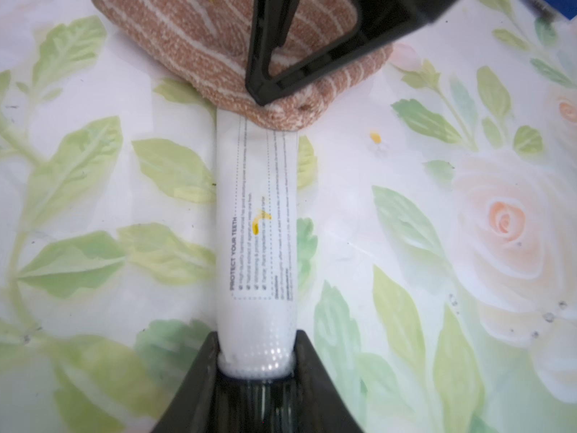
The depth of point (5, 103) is 10 cm.
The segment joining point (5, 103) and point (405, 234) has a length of 21 cm.
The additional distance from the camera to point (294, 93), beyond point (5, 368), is 6 cm.
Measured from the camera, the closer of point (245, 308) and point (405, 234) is point (245, 308).
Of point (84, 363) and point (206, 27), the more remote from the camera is point (206, 27).
